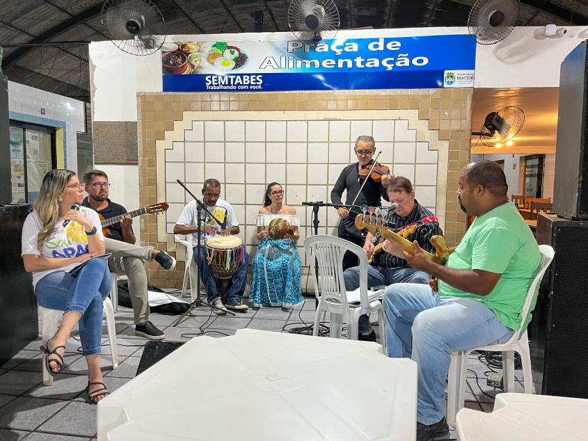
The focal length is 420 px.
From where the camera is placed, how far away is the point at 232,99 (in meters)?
4.67

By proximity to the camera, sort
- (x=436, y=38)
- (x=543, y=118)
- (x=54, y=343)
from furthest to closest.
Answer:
(x=543, y=118) > (x=436, y=38) > (x=54, y=343)

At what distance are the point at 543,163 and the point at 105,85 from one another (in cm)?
1198

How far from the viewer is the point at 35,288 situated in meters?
2.49

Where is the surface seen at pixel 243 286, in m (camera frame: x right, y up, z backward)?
(-0.51, -0.67, -4.24)

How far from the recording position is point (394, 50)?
173 inches

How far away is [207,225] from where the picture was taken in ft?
13.9

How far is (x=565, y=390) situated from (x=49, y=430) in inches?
101

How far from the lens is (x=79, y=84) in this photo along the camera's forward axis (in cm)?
1082

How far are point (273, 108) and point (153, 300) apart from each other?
7.87 feet

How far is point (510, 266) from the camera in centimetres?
192

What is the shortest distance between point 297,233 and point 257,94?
1629 millimetres

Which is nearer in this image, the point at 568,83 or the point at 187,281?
the point at 568,83

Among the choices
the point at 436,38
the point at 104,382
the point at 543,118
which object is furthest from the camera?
the point at 543,118

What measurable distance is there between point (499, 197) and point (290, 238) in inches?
99.2

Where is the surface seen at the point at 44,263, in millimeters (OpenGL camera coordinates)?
(-1450, -253, -2424)

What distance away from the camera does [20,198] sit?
823 centimetres

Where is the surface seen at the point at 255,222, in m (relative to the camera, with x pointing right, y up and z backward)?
(-0.44, -0.03, -4.80)

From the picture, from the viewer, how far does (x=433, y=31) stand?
14.2 feet

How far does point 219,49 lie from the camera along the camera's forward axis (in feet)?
15.1

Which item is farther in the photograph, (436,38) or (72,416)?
(436,38)

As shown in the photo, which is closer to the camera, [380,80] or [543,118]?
[380,80]

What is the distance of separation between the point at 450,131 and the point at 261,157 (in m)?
2.06
